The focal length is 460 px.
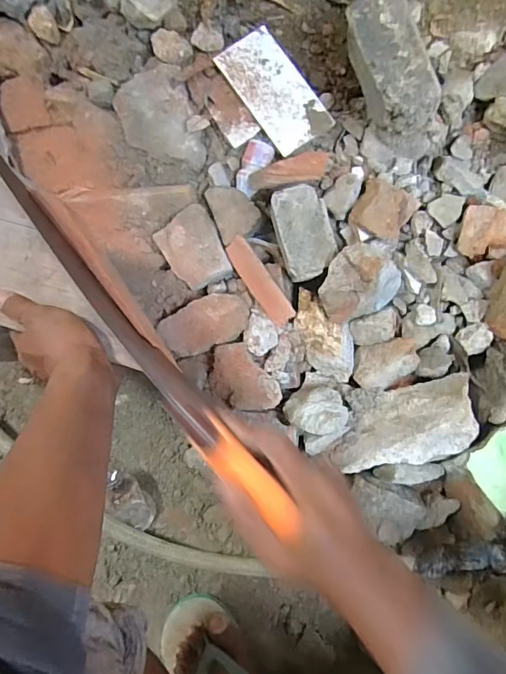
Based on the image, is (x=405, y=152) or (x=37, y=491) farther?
(x=405, y=152)

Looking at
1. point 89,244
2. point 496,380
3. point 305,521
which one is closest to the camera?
point 305,521

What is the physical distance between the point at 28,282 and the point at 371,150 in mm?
476

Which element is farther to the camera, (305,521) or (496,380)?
(496,380)

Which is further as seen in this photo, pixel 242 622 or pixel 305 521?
pixel 242 622

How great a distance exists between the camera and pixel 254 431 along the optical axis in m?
0.365

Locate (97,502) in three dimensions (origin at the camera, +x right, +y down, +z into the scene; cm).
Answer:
(-10.7, 11.4, 31.6)

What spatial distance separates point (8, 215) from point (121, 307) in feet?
0.487

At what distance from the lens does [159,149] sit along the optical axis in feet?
2.133

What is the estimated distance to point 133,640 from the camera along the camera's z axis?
1.220 feet

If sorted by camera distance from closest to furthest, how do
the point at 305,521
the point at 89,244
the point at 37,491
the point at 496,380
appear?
the point at 37,491, the point at 305,521, the point at 89,244, the point at 496,380

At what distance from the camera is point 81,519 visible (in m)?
0.297

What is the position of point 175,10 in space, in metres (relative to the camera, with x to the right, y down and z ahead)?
(-0.111, -0.470, 0.660)

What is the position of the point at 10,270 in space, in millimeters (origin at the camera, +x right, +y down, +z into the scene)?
(-242, -66, 458)

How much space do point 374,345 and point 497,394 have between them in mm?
169

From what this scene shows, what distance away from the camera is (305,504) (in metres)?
0.339

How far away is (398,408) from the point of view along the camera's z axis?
59.7 centimetres

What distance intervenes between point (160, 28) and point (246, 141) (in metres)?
0.215

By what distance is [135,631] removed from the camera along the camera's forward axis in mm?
380

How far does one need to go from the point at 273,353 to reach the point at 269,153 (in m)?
0.275

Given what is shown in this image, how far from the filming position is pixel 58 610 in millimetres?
252

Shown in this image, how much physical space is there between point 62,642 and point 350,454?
1.388 feet

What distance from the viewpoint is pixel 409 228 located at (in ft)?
2.092
